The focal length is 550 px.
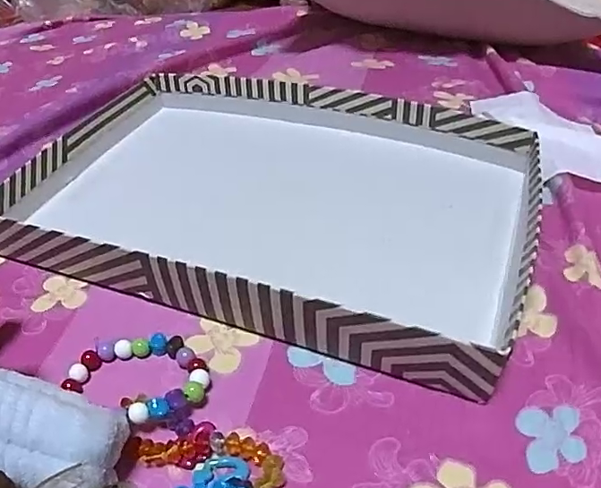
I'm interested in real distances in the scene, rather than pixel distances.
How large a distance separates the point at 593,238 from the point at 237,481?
11.21 inches

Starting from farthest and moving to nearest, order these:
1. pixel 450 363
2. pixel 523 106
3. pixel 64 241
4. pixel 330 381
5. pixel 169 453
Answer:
pixel 523 106
pixel 64 241
pixel 330 381
pixel 450 363
pixel 169 453

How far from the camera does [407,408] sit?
239mm

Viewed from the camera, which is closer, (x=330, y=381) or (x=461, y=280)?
(x=330, y=381)

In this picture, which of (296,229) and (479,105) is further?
(479,105)

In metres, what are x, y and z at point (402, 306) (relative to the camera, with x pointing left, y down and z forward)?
(-0.055, 0.032, 0.289)

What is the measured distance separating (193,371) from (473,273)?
0.556ft

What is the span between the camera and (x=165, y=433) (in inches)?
8.97

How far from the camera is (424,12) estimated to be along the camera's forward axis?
0.582m

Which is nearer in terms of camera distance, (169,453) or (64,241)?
(169,453)

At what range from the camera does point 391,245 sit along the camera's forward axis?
329 millimetres

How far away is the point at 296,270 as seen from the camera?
31.2 cm

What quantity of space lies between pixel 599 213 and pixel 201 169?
0.297m

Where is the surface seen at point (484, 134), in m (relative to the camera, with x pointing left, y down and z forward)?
(-0.140, -0.087, 0.399)

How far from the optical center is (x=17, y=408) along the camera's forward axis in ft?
0.618

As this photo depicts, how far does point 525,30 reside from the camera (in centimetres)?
58.0

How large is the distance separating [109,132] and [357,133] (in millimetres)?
203

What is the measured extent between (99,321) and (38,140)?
26.9 centimetres

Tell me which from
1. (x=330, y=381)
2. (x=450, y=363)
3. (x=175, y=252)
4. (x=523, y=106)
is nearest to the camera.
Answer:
(x=450, y=363)

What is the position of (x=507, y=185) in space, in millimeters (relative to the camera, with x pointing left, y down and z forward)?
(-151, -47, 383)

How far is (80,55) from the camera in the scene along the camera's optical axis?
27.26 inches

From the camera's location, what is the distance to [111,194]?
0.384 metres

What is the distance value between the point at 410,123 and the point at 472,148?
51mm
